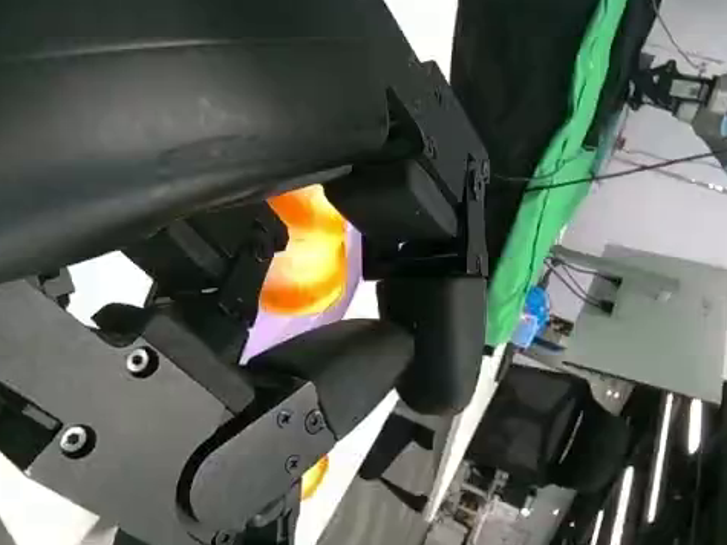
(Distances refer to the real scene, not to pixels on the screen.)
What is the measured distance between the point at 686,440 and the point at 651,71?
5064 millimetres

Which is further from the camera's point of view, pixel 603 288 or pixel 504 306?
pixel 603 288

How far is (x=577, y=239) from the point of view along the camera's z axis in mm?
2429

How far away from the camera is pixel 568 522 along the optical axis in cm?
578.2

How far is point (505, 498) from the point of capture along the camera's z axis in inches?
226.49

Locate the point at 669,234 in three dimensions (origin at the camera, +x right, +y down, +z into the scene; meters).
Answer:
(1.159, -0.144, 2.227)

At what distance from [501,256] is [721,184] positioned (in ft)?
4.921

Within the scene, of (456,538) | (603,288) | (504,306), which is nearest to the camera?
(504,306)

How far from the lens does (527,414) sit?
2172 millimetres

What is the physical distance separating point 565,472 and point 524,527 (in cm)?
411.9

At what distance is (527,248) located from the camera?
100.7 cm

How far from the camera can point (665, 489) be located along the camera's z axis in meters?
5.243

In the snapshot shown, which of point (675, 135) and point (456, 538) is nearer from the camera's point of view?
point (675, 135)

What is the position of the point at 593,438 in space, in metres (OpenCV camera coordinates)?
(0.816, 0.593, 2.068)

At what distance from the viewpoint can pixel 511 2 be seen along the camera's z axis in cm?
78.6

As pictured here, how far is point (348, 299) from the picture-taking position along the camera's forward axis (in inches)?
19.03

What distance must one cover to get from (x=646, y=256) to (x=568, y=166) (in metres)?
0.830
